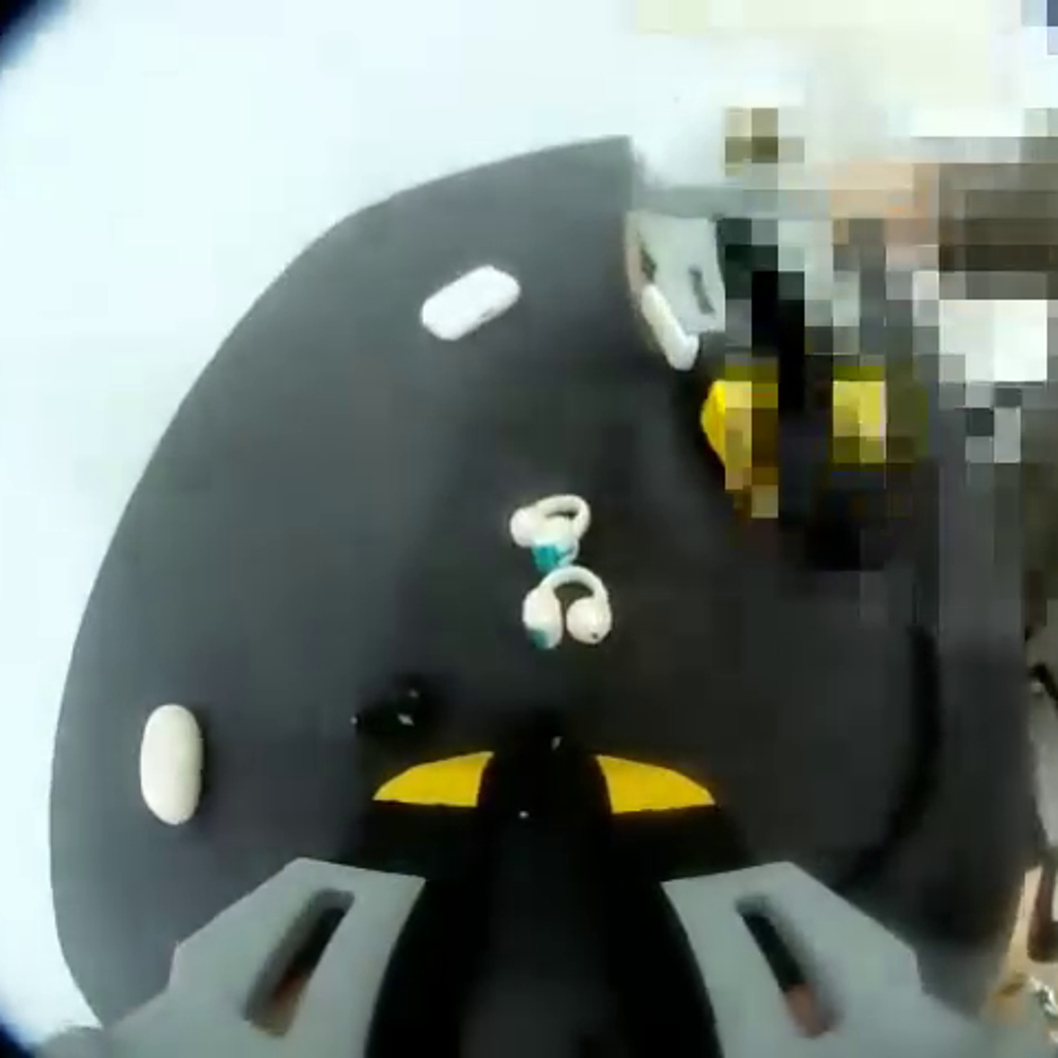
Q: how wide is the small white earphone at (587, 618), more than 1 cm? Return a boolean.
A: True
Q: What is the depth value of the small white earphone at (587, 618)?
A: 14.2 cm.
